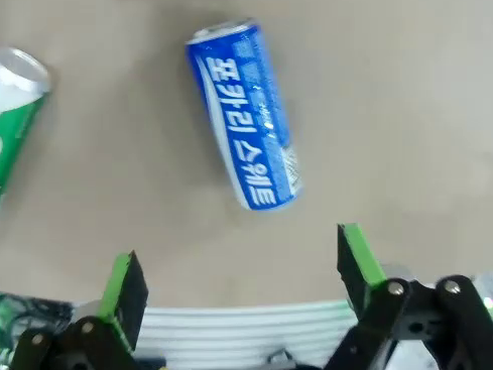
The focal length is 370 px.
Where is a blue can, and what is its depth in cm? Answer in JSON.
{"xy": [228, 54], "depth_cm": 21.8}
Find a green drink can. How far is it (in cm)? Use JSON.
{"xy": [10, 89], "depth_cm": 19.5}
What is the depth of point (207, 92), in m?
0.233
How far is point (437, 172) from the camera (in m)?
0.356
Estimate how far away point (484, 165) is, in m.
0.376
